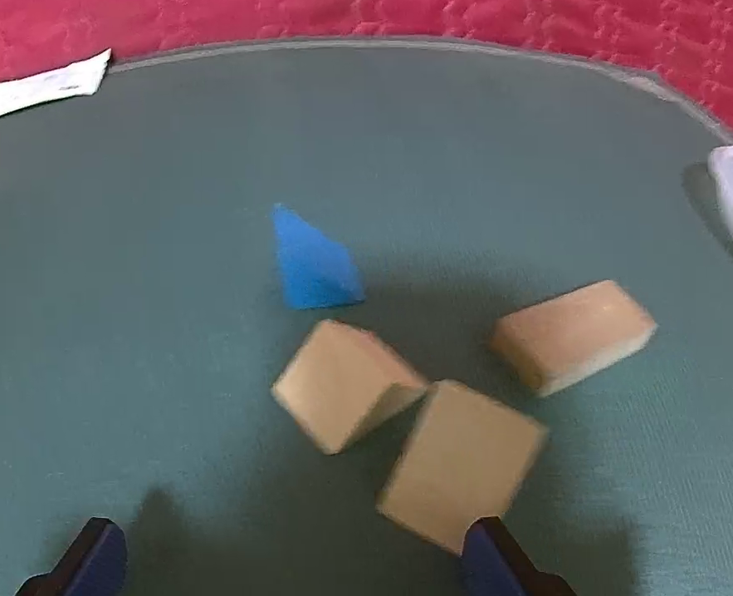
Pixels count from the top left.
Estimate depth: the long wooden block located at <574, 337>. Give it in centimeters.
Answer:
15.9 centimeters.
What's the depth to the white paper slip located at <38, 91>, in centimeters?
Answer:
38.0 centimeters.
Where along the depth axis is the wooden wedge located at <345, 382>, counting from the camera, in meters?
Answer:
0.140 meters.
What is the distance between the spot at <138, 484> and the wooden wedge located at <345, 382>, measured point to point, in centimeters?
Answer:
6.5 centimeters.
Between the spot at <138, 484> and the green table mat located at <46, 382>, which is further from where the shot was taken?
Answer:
The green table mat located at <46, 382>.
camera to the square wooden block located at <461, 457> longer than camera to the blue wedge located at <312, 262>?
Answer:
No.
